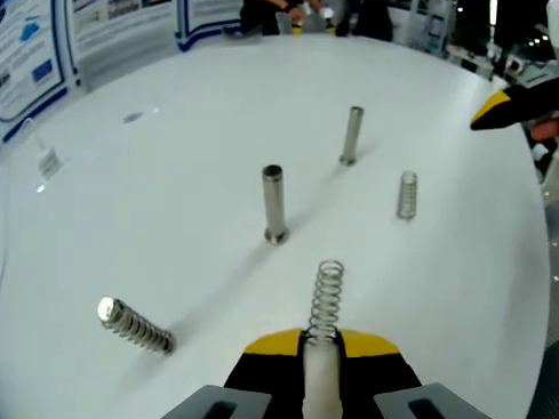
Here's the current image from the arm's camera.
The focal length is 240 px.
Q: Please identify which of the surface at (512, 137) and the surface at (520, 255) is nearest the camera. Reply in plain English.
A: Comparing how far the surface at (512, 137) and the surface at (520, 255) are from the camera, the nearer is the surface at (520, 255).
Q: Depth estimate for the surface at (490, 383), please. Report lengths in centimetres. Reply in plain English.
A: The camera is separated from the surface at (490, 383) by 7.9 centimeters.
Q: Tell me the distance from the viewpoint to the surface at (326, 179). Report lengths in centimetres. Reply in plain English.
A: Relative to the camera, the surface at (326, 179) sits at a depth of 21.4 centimeters.
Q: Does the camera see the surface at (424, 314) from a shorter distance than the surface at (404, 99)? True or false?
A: True
